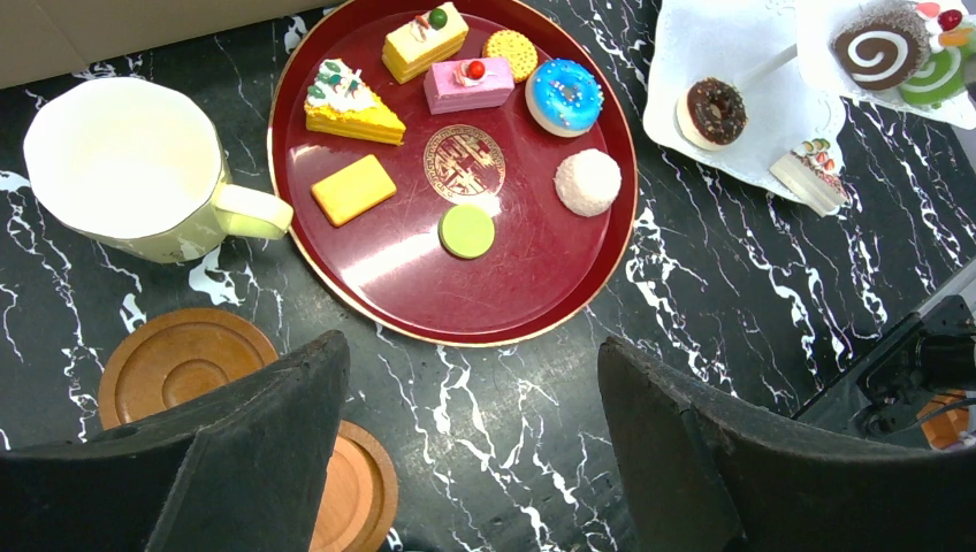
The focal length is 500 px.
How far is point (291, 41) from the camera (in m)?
0.387
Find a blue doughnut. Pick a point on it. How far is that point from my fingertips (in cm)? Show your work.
Where the fingertips would meet: pixel (471, 340), depth: about 14.9 cm
Blue doughnut: pixel (567, 94), depth: about 42.1 cm
Forward = object depth - fingertip depth = 42.1 - 14.9 = 27.2 cm
Right of the fingertips: about 7.8 cm
Down from the fingertips: about -17.5 cm
Distance = sqrt(forward^2 + right^2 + down^2) = sqrt(27.2^2 + 7.8^2 + (-17.5)^2) = 33.3 cm
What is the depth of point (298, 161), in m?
0.372
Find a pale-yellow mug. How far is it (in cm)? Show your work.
Pixel: (123, 152)
Edge pixels: (95, 238), (211, 123)
Size in pixels = sqrt((211 - 95)^2 + (238 - 123)^2) = 163 px
True size: about 7.8 cm
Depth = focal length * true size / size in pixels = 500 * 7.8 / 163 = 23.9 cm
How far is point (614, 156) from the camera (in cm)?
45.1
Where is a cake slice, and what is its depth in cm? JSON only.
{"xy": [347, 112], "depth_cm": 35.6}
